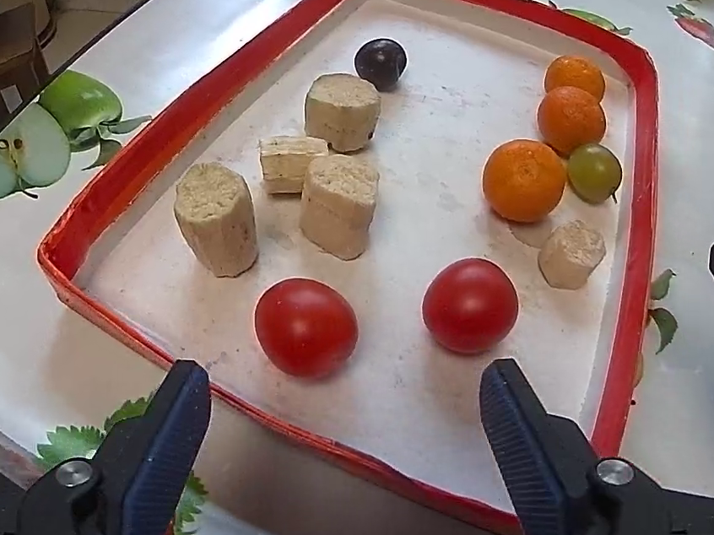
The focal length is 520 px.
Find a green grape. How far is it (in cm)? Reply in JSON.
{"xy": [592, 170], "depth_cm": 22.0}
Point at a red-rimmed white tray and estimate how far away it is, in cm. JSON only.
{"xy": [395, 417], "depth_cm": 16.6}
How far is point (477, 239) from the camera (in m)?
0.21
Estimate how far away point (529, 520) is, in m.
0.08
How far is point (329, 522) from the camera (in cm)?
14.1
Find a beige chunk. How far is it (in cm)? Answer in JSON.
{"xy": [212, 203], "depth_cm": 17.3}
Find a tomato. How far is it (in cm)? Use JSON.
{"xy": [306, 326], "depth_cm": 15.6}
